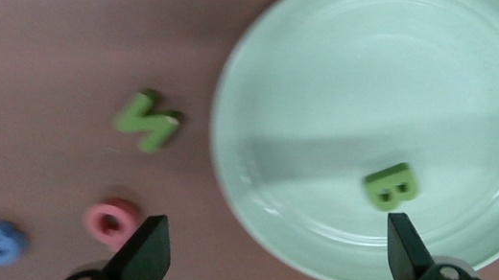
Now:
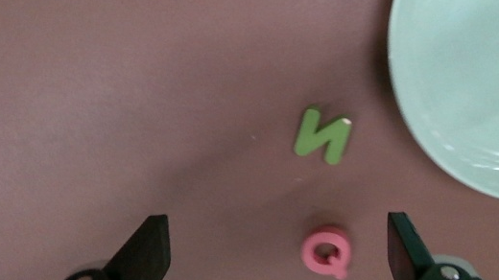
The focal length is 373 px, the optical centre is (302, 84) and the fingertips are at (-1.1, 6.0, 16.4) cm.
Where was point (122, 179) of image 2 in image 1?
out of view
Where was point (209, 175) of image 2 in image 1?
[26, 106]
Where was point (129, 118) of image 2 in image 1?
out of view
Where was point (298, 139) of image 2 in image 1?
[121, 115]
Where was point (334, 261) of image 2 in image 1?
[114, 233]
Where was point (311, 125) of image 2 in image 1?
[138, 108]
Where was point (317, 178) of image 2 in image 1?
[128, 157]
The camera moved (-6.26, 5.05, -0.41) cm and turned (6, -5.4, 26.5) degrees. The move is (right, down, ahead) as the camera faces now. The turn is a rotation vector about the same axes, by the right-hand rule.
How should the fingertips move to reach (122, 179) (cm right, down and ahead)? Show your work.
Match in image 1: out of view, so can't triangulate
Estimated depth ≈ 24.9 cm
Right of the camera ≈ -12.2 cm
Down from the camera ≈ 6.4 cm
From the fingertips = (right, down, depth) − fingertips = (-12.2, 6.4, 24.9) − (-1.1, 6.0, 16.4) = (-11.1, 0.4, 8.5) cm
Between the fingers? no
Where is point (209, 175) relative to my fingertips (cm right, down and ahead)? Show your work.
Match in image 1: (26, 106)
Lens distortion: small
Corrected for the turn = (26, 106) rotated by (-6, 5.4, -26.5) degrees = (115, 252)
Parallax in x = 115 − 209 = -94 px
Pixels from centre = 115 − 302 = -187 px
Depth = (focal length × move right − pixels from centre × move ahead) / parallax = (373 × (-6.26) − (-187) × (-0.41)) / (-94) = (-2334.98 − 76.67) / (-94) = -2411.65 / (-94) = 25.7 cm
Right of the camera = (x − centre x) × depth / focal length = (209 − 302) × 25.7 / 373 = -6.4 cm
Down from the camera = (y − centre y) × depth / focal length = (175 − 84) × 25.7 / 373 = 6.3 cm
From the fingertips = (right, down, depth) − fingertips = (-6.4, 6.3, 25.7) − (-1.1, 6.0, 16.4) = (-5.3, 0.3, 9.3) cm
Between the fingers? no
